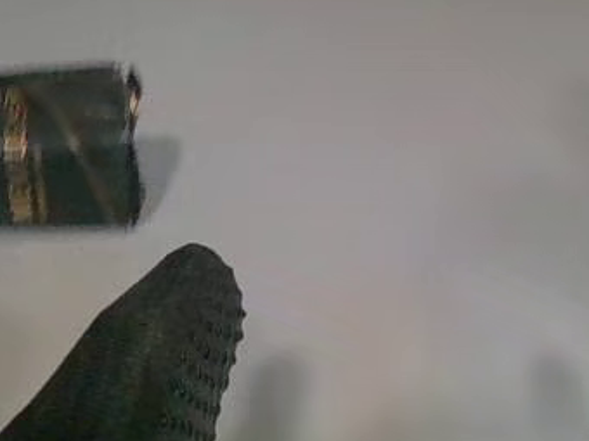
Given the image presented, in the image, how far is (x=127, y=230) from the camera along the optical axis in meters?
0.197

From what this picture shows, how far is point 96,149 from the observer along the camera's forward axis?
0.185 meters

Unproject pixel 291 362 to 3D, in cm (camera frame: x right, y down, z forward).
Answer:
(-0.1, 3.3, 16.4)

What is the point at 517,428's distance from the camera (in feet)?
0.505

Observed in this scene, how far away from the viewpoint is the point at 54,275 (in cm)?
18.1

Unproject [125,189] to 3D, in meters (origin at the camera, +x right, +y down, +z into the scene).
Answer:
(-0.044, -0.008, 0.189)

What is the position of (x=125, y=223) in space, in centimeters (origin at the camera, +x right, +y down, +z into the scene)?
(-4.5, 0.1, 19.5)

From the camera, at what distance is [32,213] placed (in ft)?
0.618

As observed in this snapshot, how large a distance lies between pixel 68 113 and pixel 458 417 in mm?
123

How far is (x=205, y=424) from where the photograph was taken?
0.283 ft

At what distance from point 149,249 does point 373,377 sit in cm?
7.0

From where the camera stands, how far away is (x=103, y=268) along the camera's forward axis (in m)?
0.184

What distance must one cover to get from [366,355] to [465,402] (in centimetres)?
2.6

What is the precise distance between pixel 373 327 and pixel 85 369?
112mm

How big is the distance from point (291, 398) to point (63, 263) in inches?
2.79

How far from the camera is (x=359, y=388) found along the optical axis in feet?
0.524

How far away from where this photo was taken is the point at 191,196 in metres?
0.213
